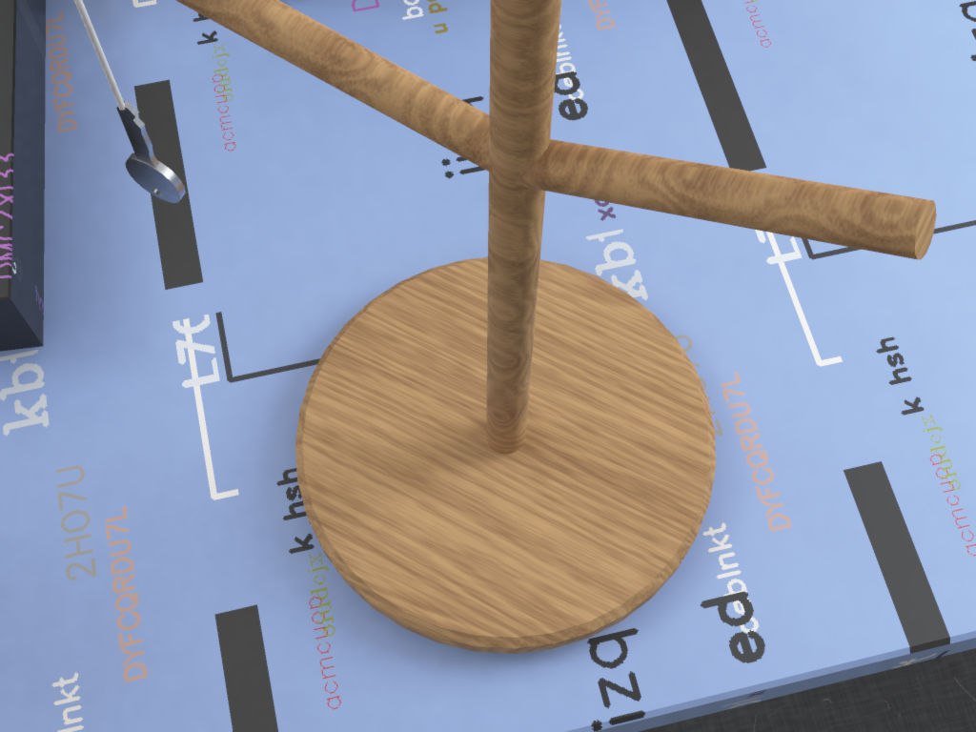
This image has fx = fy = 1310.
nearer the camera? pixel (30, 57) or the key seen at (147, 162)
the key seen at (147, 162)
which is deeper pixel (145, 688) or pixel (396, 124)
pixel (396, 124)
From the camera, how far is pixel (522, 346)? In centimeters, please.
39 cm
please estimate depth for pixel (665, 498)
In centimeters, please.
46 cm
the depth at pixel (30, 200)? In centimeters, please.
51 cm
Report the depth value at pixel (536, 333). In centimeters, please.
49 cm
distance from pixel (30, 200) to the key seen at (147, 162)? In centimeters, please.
11 cm
